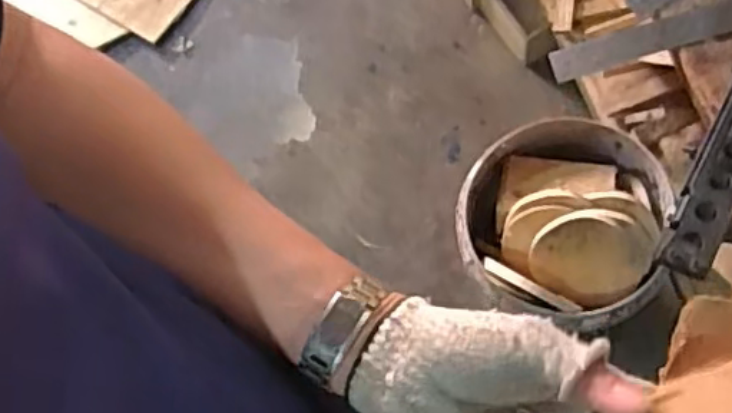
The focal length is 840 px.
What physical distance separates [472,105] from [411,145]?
0.127 m

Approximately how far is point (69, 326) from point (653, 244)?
870 millimetres

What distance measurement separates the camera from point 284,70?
5.099 feet

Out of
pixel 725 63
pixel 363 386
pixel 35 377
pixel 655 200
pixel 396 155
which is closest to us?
pixel 35 377

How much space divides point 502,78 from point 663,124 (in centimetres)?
36.6

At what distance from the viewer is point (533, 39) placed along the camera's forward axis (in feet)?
4.749

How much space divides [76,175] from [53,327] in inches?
5.53

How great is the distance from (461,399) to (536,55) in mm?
1162

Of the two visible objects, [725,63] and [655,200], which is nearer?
[725,63]

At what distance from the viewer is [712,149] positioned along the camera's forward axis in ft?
2.080

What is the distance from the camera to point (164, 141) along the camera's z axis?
16.70 inches

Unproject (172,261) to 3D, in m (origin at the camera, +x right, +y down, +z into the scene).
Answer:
(-0.088, 0.027, 0.406)

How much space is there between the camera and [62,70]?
43.1 centimetres

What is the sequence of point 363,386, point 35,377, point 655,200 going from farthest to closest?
point 655,200, point 363,386, point 35,377

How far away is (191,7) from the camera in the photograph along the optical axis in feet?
5.291

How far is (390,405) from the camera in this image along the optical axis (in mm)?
381

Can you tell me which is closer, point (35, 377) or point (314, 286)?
point (35, 377)

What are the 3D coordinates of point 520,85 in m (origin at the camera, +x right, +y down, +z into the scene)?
(0.271, -0.208, 1.459)

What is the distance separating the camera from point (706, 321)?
1.239 ft

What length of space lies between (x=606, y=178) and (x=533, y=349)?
0.835 m

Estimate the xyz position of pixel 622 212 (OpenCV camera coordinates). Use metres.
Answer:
(0.327, 0.007, 1.041)

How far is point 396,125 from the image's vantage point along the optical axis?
1.507 m
